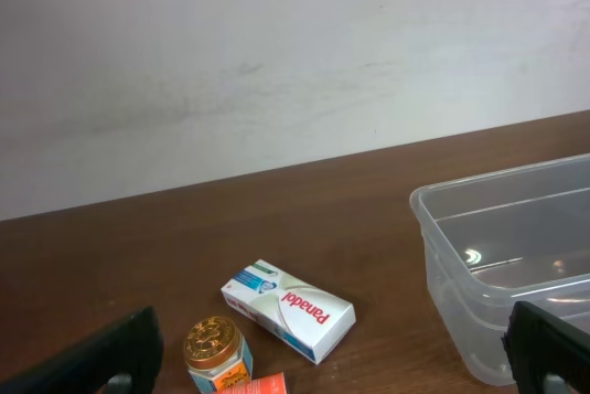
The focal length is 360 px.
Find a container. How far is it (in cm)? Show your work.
Location: (217, 351)
Edge pixels: (187, 361), (246, 344)
Span in the image = √((246 − 187)² + (361 − 344)²) = 61 px
Physical span ≈ 4.1 cm
Depth = focal length × physical span ÷ span in the image = 360 × 4.1 ÷ 61 = 24.2 cm
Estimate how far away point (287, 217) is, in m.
0.479
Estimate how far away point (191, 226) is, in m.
0.495
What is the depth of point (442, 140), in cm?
62.7
